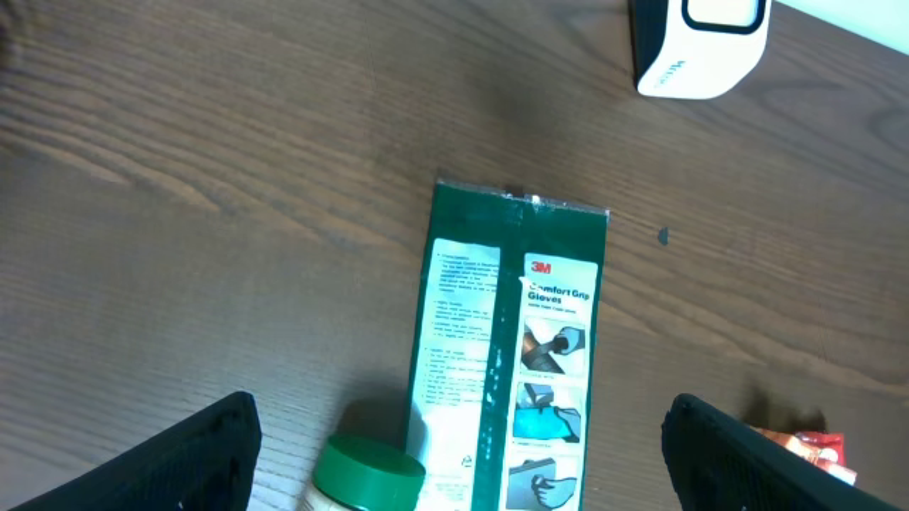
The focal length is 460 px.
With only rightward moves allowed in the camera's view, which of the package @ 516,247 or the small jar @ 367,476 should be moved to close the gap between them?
the small jar
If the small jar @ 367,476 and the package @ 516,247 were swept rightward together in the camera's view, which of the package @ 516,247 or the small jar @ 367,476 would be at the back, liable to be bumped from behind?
the small jar
